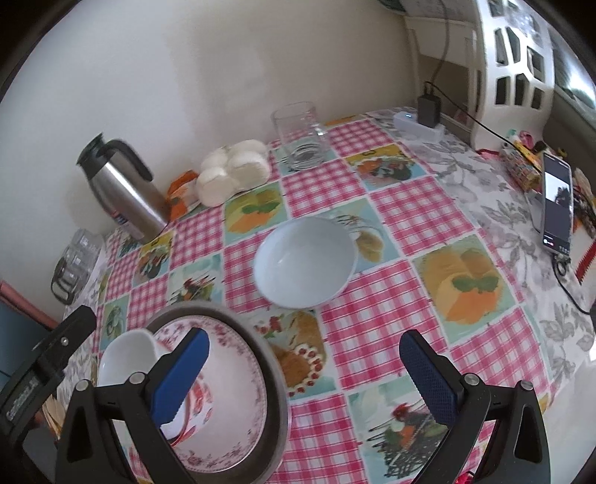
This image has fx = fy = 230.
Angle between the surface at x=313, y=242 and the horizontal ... 34 degrees
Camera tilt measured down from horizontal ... 51 degrees
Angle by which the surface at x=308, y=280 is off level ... 3 degrees
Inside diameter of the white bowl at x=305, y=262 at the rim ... 10.3 cm
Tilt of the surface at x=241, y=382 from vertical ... 79 degrees
